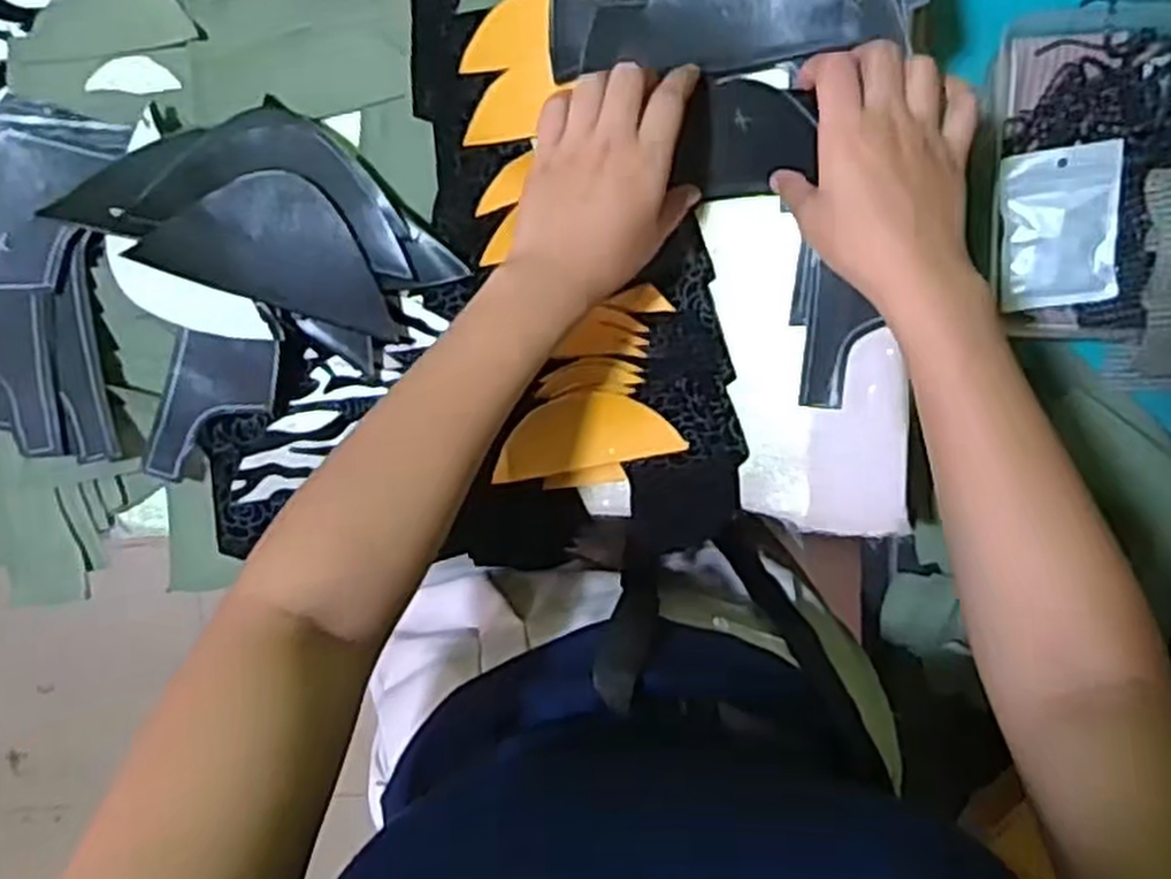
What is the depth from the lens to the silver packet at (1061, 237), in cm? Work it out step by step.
Edge pixels: (1059, 147), (1059, 306)
Physical size across the line of sight: about 10.0 cm
Apparent size = 306 - 147 = 159 px
Focal length: about 920 px
Distance = focal length * physical size / apparent size = 920 * 10.0 / 159 = 57.9 cm
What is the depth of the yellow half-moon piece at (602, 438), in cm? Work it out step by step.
Edge pixels: (503, 444), (687, 443)
Physical size across the line of sight: about 10.5 cm
Apparent size = sqrt((687 - 503)^2 + (444 - 443)^2) = 184 px
Distance = focal length * physical size / apparent size = 920 * 10.5 / 184 = 52.5 cm
